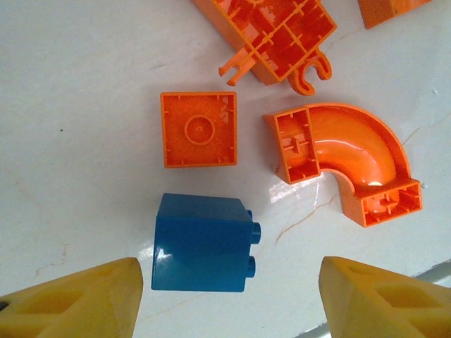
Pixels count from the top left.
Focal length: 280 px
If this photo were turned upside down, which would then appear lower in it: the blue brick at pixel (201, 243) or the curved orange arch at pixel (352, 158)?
The curved orange arch.
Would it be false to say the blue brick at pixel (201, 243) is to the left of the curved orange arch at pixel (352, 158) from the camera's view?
No.
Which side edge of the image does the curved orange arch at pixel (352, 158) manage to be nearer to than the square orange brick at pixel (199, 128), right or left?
Right.
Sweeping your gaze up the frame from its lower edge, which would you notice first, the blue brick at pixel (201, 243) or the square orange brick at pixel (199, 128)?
The blue brick.
